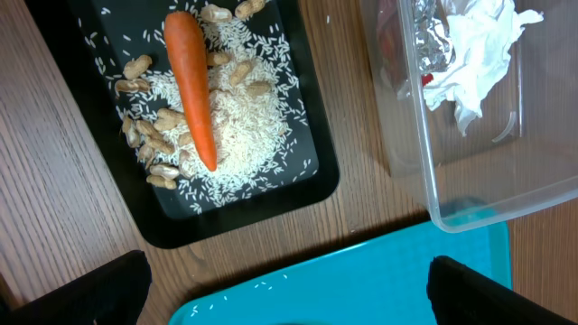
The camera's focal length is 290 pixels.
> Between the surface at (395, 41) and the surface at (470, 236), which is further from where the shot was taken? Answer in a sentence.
It would be the surface at (470, 236).
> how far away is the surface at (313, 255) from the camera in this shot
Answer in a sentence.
It's 13.3 in away.
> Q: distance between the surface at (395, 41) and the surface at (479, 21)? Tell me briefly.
~3.2 in
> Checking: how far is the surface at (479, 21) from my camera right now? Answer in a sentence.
Its depth is about 9.9 in.
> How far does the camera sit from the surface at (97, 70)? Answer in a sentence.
That's 9.9 in.
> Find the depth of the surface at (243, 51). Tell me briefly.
Somewhere near 10.4 in.
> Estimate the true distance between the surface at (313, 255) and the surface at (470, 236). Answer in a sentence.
It comes to 7.7 in.
